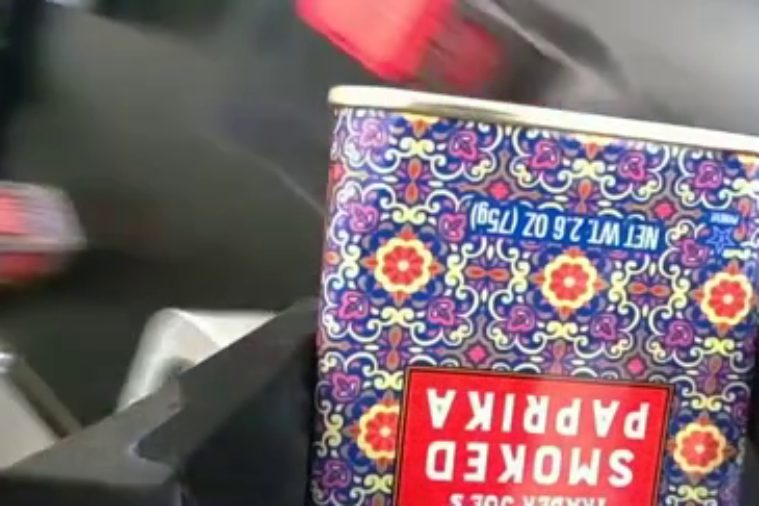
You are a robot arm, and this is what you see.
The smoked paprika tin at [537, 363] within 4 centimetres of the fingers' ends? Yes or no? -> yes
